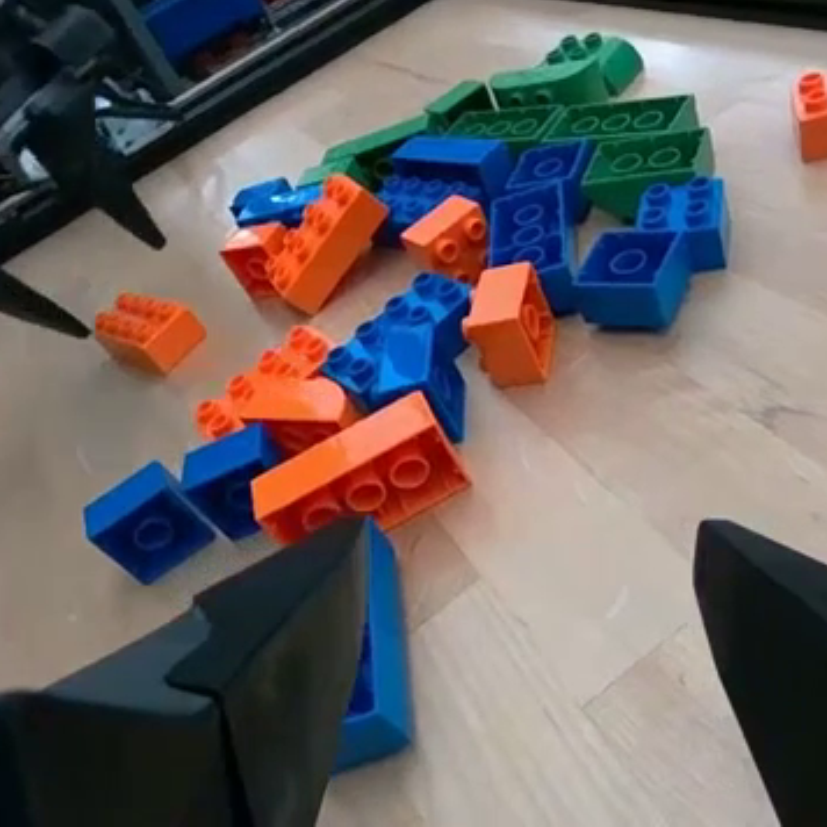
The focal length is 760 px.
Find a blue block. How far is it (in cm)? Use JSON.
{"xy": [149, 528], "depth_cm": 27.2}
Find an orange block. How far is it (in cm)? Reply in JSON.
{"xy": [382, 470], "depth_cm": 24.2}
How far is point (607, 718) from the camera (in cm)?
18.5
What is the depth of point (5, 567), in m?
0.321
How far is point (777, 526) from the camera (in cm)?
20.3
